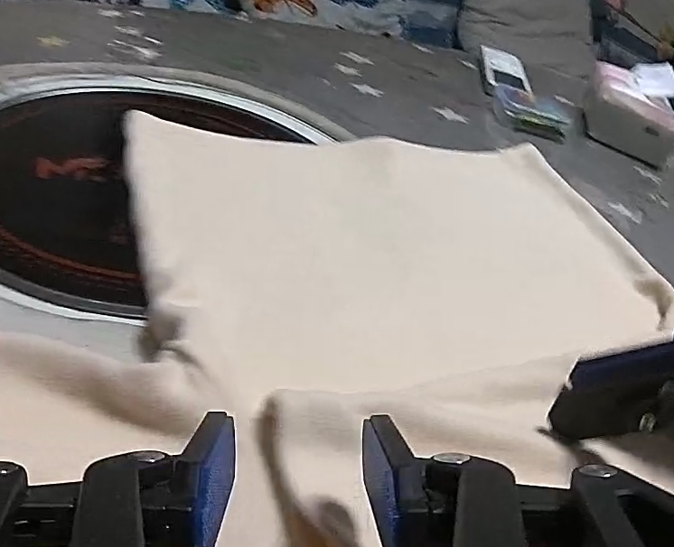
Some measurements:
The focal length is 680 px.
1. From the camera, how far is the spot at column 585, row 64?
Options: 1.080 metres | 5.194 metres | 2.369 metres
2.369 metres
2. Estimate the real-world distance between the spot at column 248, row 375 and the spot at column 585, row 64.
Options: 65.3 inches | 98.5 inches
98.5 inches
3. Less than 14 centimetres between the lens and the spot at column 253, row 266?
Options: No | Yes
No
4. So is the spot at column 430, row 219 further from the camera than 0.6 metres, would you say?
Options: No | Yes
No
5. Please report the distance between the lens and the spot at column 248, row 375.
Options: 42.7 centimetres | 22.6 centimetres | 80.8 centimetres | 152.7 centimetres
22.6 centimetres
